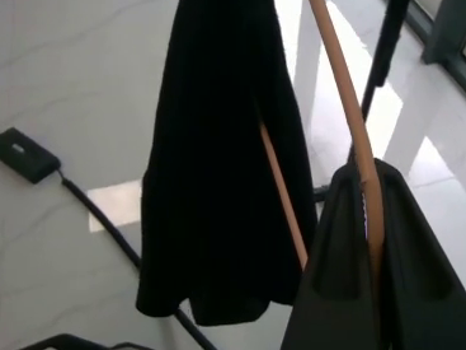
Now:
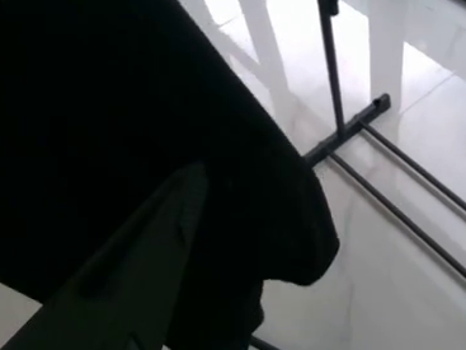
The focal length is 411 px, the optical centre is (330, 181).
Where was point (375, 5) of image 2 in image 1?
[414, 94]
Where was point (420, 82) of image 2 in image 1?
[426, 172]
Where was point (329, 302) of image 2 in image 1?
[272, 329]
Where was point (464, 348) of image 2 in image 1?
out of view
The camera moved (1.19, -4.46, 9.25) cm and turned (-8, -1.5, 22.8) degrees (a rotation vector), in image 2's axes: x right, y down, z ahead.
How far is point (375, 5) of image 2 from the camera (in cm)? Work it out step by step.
Match in image 1: (414, 94)
Lens distortion: small
Corrected for the turn = (414, 94) rotated by (8, 1.5, -22.8) degrees = (375, 3)
Shift in y = 3 - 5 = -2 px, too small to triangulate
Depth ≈ 165.0 cm
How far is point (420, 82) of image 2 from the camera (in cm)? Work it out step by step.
Match in image 1: (426, 172)
Lens distortion: small
Corrected for the turn = (426, 172) rotated by (8, 1.5, -22.8) degrees = (416, 75)
Shift in y = 75 - 82 = -7 px, too small to triangulate
Depth ≈ 143.5 cm
